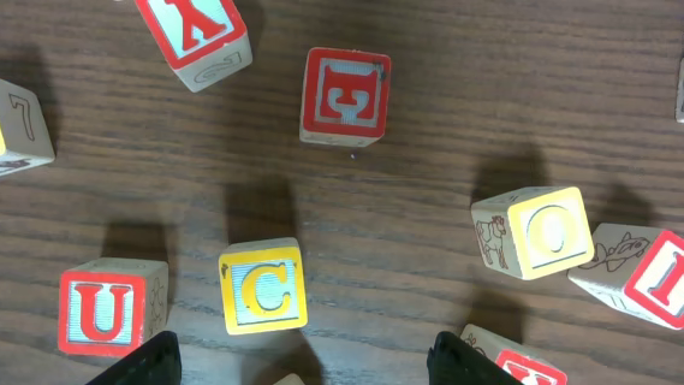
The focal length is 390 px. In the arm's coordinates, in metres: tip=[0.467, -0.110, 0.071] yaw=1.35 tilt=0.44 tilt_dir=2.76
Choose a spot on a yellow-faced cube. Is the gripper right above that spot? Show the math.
Yellow-faced cube: at (260, 265)
Spot straight below the gripper: (289, 307)
Offset right in the picture ≈ -0.011 m
Offset up in the picture ≈ 0.015 m
Picture right, in the arm's axes = (cos(yaw), sin(yaw)) = (cos(1.35), sin(1.35)) = (0.219, 0.976)
Picture up, in the arm's axes = (-sin(yaw), cos(yaw)) = (-0.976, 0.219)
Move = offset right · picture right + offset up · picture up = -0.011 · (0.219, 0.976) + 0.015 · (-0.976, 0.219) = (-0.017, -0.007) m
New position = tip + move = (0.467, -0.110) + (-0.017, -0.007) = (0.450, -0.117) m
Length of the move = √((-0.017)² + (-0.007)²) = 0.018 m
Lined up (within 0.02 m)? 0.018 < 0.02, so yes
